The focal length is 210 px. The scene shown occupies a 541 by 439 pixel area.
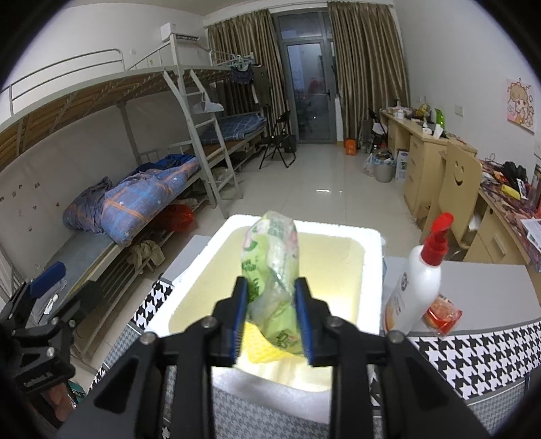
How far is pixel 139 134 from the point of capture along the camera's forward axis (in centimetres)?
194.9

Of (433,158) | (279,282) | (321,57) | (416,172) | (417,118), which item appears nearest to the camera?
(279,282)

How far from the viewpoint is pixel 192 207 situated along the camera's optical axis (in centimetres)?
196.7

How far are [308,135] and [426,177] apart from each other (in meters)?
2.662

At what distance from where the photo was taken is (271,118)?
10.647ft

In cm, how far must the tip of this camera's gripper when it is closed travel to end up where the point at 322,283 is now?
12.9

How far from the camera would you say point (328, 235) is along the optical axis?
0.659 feet

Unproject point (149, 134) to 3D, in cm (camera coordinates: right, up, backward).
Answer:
(-154.5, 120.9, -209.6)

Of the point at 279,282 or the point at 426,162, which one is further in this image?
the point at 426,162

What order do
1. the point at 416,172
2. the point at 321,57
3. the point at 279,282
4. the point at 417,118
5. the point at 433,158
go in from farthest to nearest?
the point at 321,57 > the point at 417,118 > the point at 416,172 > the point at 433,158 > the point at 279,282

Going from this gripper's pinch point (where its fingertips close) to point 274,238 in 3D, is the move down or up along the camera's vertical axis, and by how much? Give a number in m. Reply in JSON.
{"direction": "up", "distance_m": 0.031}

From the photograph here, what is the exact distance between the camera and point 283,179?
8.021 ft

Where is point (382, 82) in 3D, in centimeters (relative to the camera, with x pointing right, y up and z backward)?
(177.3, 234.7, -229.5)

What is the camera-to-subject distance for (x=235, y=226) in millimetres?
233

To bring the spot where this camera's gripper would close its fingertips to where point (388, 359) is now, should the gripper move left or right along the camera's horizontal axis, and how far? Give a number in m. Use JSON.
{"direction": "right", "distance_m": 0.040}

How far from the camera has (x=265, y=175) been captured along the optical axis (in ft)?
8.577

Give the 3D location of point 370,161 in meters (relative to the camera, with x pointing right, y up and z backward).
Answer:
(1.162, 0.796, -2.126)

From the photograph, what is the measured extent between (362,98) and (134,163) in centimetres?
339.4

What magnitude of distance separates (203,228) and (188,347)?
191.0cm

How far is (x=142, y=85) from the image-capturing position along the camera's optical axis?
52.25 inches

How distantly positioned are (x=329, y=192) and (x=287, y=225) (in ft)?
6.760

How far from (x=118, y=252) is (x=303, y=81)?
11.777 ft

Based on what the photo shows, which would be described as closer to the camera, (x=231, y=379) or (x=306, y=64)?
(x=231, y=379)

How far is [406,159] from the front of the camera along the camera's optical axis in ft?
6.155

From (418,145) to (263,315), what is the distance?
5.918ft

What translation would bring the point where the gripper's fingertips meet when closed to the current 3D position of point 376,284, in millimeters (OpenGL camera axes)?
(82, -6, -16)
